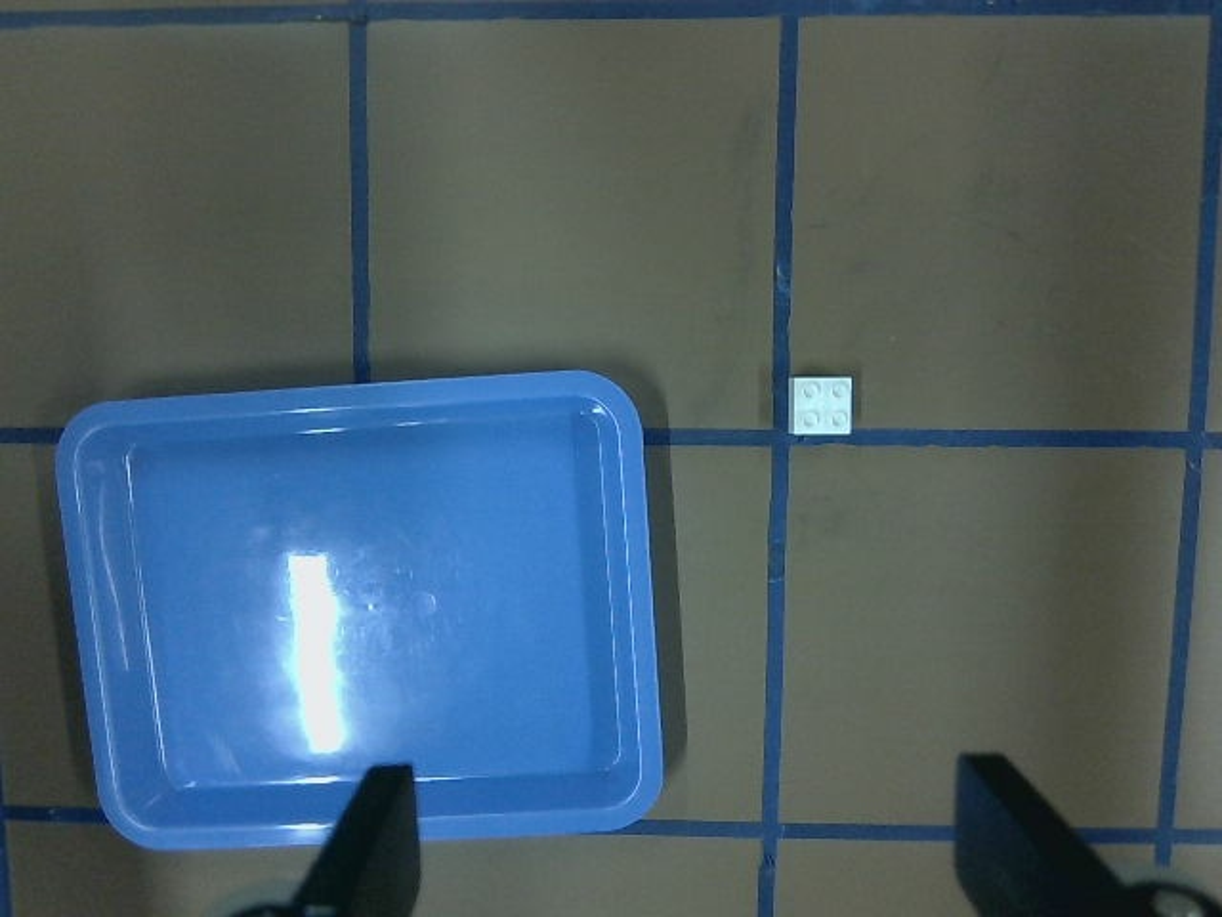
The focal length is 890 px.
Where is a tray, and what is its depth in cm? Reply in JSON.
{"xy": [363, 610], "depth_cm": 53.8}
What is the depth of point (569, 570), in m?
0.531
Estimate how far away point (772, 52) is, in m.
0.498
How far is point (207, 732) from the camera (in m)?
0.549
